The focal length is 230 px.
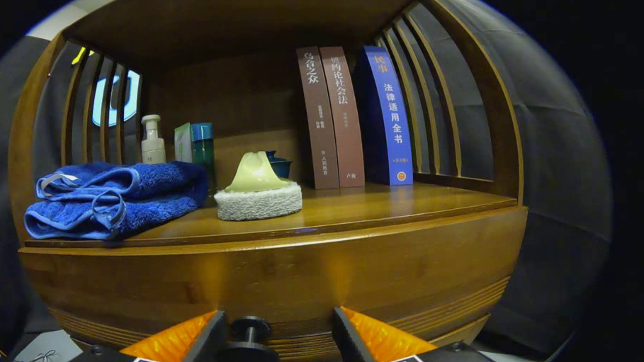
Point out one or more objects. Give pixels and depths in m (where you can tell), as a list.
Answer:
- countertop (373, 208)
- folded blue towel (115, 198)
- dark round knob (249, 345)
- green handle (256, 174): 0.174 m

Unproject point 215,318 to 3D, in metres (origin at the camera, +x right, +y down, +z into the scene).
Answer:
(-0.056, 0.086, 0.095)

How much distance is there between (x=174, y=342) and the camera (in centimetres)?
6.5

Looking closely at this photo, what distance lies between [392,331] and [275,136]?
0.450 meters

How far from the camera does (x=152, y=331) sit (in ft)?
0.309

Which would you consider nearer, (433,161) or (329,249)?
(329,249)

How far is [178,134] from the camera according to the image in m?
0.352

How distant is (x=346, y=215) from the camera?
0.161 metres

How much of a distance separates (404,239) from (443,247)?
3.6 centimetres

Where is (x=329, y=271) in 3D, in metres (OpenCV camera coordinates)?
(0.005, 0.057, 0.119)

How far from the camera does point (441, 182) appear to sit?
31.5 centimetres

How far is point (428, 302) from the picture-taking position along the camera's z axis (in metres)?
0.136

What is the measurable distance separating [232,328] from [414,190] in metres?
0.245

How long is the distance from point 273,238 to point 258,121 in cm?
40.0

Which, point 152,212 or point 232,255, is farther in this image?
point 152,212

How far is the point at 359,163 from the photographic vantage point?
33.9 centimetres

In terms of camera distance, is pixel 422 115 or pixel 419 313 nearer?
pixel 419 313

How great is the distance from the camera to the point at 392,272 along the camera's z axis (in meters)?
0.127
